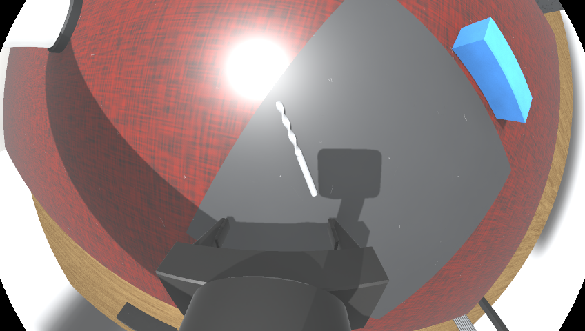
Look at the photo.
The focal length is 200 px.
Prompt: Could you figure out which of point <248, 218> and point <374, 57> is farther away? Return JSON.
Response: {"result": "point <248, 218>"}

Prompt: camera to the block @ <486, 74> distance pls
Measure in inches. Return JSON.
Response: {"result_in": 3.6}

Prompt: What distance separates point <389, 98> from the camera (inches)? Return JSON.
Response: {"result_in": 4.8}

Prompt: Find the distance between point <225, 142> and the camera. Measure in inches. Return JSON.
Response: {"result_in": 5.2}

